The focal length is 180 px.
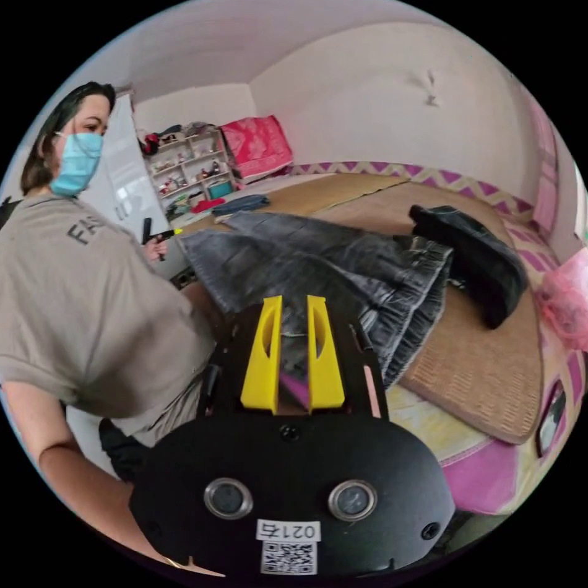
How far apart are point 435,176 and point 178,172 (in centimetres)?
322.6

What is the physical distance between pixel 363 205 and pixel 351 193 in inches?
11.54

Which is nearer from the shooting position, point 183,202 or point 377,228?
point 377,228

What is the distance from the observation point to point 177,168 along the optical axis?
1.908 metres

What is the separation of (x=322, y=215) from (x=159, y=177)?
2725mm

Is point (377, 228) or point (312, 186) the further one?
point (312, 186)

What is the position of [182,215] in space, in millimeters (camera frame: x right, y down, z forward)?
(-1441, -1019, 1915)

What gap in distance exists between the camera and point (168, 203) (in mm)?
2035

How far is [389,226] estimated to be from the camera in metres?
0.561

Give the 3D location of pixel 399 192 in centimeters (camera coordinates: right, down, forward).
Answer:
(71.2, -69.8, 97.0)

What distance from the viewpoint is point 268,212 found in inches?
34.21

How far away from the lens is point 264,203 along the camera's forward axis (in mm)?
1044

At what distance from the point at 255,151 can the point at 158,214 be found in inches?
62.94

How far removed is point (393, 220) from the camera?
1.967ft

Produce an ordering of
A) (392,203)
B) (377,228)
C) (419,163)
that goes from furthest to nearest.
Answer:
1. (419,163)
2. (392,203)
3. (377,228)

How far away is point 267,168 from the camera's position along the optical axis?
2288mm

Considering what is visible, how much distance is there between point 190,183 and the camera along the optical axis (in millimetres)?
2009

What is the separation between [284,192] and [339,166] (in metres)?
1.209

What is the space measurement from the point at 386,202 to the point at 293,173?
2.320 m

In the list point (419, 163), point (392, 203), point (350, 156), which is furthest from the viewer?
point (350, 156)

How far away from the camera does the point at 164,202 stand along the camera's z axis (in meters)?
1.989

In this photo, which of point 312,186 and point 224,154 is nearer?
point 312,186

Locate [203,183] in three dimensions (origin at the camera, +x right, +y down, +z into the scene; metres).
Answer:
(-1.342, -1.642, 2.153)
